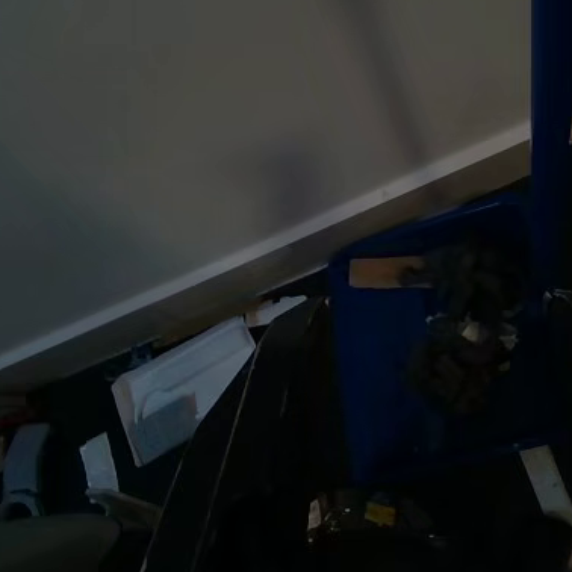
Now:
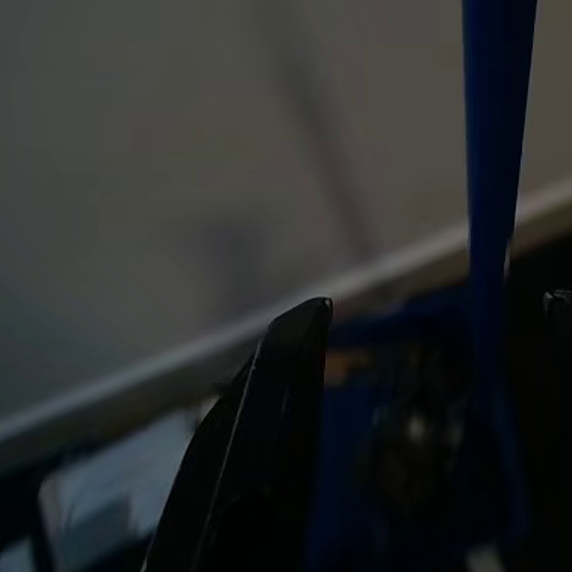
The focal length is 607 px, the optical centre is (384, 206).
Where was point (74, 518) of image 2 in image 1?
[145, 415]
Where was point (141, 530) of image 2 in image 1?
hidden
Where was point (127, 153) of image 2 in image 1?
[167, 44]
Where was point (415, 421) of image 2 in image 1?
[470, 325]
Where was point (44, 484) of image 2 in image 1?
[116, 384]
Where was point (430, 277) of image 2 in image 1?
[484, 182]
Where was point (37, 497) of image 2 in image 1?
[112, 394]
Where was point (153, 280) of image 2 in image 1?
[203, 184]
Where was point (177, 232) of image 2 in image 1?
[224, 132]
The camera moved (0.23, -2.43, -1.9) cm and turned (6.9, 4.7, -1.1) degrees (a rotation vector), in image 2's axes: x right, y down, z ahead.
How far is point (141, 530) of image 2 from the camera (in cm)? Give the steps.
In image 1: hidden, so can't triangulate
Depth by eye ≈ 61.3 cm
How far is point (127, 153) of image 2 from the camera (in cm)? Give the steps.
In image 1: (167, 44)
Lens distortion: small
With the camera's turn undone = (167, 44) rotated by (-6.9, -4.7, 1.1) degrees = (118, 112)
Parallax in y = 112 − 153 = -41 px
Pixels from centre = 112 − 206 = -94 px
Depth = (focal length × move down − pixels from centre × move ahead) ÷ parallax = (607 × (-2.43) − (-94) × (-1.9)) ÷ (-41) = (-1475.01 − 178.6) ÷ (-41) = -1653.61 ÷ (-41) = 40.3 cm
